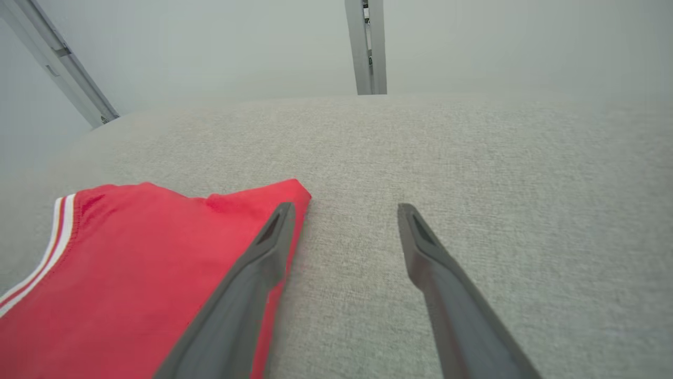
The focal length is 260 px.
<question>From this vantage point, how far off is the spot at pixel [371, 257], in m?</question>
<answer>Looks like 0.165 metres.</answer>
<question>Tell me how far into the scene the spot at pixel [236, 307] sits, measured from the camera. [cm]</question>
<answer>Roughly 6.4 centimetres.</answer>
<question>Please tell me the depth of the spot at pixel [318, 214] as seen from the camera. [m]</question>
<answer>Somewhere near 0.198 metres.</answer>
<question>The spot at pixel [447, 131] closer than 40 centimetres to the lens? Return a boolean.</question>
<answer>true</answer>
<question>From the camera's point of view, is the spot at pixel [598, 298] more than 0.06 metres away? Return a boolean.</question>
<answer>true</answer>
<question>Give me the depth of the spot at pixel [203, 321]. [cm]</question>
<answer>That's 6.0 centimetres.</answer>
